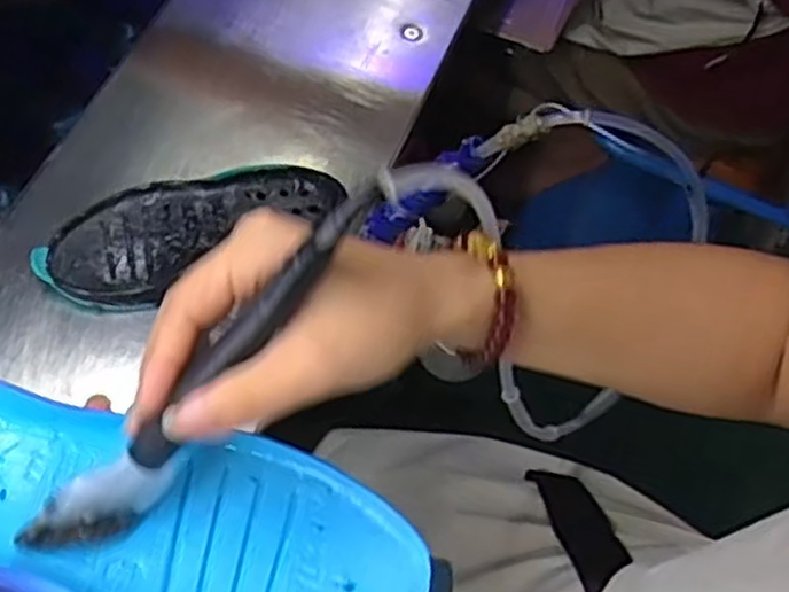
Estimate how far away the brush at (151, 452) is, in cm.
28.7
